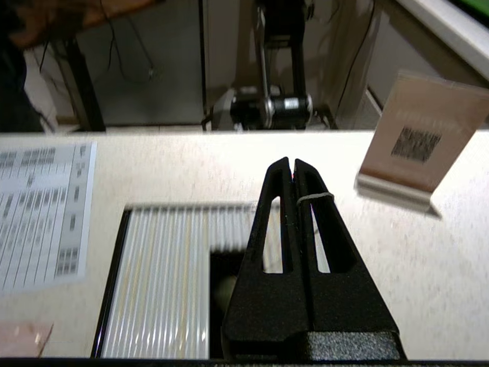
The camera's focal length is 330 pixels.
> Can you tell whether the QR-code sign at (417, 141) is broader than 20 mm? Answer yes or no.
Yes
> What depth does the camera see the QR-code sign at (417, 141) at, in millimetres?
Roughly 388 mm
